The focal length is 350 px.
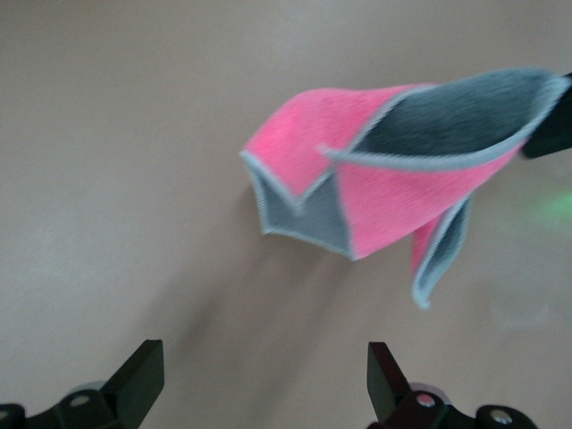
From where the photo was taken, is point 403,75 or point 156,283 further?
point 403,75

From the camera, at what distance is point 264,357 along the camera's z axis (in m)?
0.402

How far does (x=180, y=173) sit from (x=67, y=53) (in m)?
0.172

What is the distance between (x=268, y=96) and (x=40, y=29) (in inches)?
10.01

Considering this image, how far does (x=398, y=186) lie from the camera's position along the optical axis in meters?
0.196

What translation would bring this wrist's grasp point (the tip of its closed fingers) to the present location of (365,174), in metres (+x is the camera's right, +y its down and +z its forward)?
(0.056, -0.088, 0.041)

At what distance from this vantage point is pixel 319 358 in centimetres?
42.8

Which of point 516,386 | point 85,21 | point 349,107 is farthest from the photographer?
point 516,386

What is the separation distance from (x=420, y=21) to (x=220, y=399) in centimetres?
64.5

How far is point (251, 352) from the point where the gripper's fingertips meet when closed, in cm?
25.3

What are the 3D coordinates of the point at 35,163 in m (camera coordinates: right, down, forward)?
(-0.253, -0.055, 0.342)

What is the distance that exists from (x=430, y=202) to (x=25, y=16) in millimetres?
438

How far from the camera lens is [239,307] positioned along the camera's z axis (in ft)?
1.311

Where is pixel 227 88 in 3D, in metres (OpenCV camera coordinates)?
(-0.077, -0.162, 0.432)

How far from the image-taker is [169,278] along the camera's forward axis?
1.231 ft

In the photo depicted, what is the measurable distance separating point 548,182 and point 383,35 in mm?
425

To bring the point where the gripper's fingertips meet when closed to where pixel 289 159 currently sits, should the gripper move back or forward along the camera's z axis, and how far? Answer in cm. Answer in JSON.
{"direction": "forward", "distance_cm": 7.9}

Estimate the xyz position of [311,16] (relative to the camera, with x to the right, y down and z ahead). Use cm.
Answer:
(3.3, -29.2, 49.7)

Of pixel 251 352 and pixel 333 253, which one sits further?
pixel 333 253

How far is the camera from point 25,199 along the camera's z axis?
335 millimetres

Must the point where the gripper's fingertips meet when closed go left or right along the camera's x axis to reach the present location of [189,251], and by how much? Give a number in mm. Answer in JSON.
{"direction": "left", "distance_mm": 101}

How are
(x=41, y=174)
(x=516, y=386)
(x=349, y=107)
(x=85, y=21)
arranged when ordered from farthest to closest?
(x=516, y=386), (x=85, y=21), (x=41, y=174), (x=349, y=107)

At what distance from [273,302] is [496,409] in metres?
0.331

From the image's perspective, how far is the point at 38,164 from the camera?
34.4cm

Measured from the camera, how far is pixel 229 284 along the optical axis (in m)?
0.399

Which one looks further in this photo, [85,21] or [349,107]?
[85,21]

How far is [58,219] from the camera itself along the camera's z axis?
1.126ft
